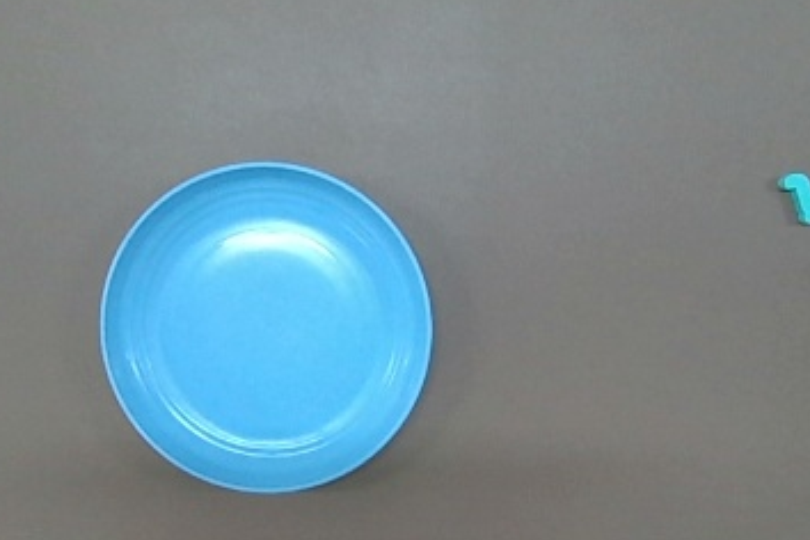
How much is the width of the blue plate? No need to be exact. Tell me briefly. Edge to edge, the blue plate spans 197 millimeters.
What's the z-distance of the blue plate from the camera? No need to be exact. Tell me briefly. The z-distance from the camera to the blue plate is 545 millimeters.
